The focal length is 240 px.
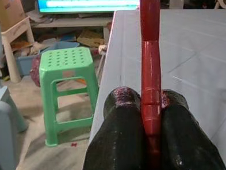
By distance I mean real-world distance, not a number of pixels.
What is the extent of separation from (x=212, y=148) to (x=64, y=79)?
1.053 m

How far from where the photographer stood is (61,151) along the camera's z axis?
1190 millimetres

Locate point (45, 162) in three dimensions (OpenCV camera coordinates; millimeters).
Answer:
(-323, 376, 1133)

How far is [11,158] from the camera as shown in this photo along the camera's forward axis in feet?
1.685

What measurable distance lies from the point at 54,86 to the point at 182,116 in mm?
1144

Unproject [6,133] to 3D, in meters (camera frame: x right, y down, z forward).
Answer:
(-0.221, 0.101, 0.490)

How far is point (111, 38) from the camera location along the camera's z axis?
50.8 cm

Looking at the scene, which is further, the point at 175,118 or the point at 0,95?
the point at 0,95

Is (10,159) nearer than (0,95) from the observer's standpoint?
Yes

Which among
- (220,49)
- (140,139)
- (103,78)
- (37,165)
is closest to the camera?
(140,139)

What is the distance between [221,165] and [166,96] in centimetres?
3.4

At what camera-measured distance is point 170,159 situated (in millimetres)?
60

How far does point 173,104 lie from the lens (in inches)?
3.16

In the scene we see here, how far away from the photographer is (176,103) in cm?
8.1

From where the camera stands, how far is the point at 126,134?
0.209 feet

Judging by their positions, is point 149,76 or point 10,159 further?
point 10,159

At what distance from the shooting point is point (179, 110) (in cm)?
7.5

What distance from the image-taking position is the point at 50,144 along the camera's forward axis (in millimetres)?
1228

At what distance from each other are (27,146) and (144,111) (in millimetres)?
1279

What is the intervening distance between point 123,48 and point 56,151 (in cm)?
89.7

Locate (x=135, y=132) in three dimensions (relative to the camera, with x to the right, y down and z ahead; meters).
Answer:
(0.006, 0.014, 0.066)

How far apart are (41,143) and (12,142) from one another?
2.577 ft

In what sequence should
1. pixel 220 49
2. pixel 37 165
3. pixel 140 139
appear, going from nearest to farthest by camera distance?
pixel 140 139 < pixel 220 49 < pixel 37 165
